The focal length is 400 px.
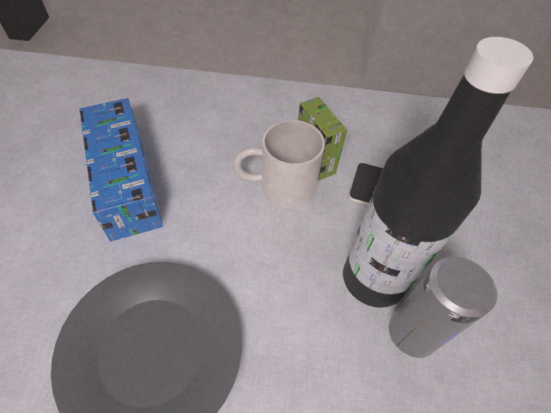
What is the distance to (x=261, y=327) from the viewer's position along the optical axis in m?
0.440

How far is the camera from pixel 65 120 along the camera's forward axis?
0.612 m

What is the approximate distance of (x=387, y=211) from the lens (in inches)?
13.12

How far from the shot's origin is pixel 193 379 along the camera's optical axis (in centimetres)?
40.2

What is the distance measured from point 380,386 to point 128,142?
1.334 feet

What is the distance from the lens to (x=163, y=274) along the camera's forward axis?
0.456 metres

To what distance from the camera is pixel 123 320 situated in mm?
433

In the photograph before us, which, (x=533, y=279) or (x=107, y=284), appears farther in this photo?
(x=533, y=279)

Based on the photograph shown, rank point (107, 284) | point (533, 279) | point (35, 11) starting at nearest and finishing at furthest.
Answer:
point (107, 284) < point (533, 279) < point (35, 11)

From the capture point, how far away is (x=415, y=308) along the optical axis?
370mm

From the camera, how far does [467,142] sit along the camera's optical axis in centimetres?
27.2

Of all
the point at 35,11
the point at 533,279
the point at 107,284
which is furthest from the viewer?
the point at 35,11

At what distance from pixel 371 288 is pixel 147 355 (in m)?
0.246

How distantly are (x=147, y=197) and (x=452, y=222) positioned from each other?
1.038ft

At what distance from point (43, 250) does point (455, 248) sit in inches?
20.24

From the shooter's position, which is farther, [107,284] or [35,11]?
[35,11]

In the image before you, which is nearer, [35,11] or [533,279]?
[533,279]

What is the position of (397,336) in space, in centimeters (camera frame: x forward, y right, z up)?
(42.0, 12.5, -13.4)

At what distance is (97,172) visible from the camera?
47.1 centimetres

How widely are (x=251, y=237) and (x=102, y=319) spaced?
7.77 inches

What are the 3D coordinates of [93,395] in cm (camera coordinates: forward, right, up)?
(38.4, -18.1, -18.7)

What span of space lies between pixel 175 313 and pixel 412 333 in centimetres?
24.8

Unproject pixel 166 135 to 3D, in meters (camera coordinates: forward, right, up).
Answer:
(0.601, -0.167, 0.109)
